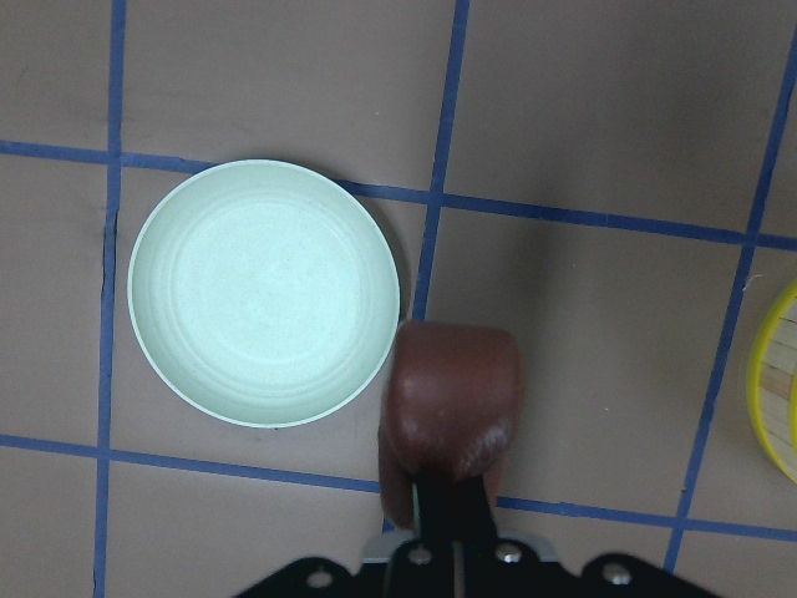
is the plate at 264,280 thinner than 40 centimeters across Yep.
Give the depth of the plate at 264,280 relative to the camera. 44.6 centimeters.
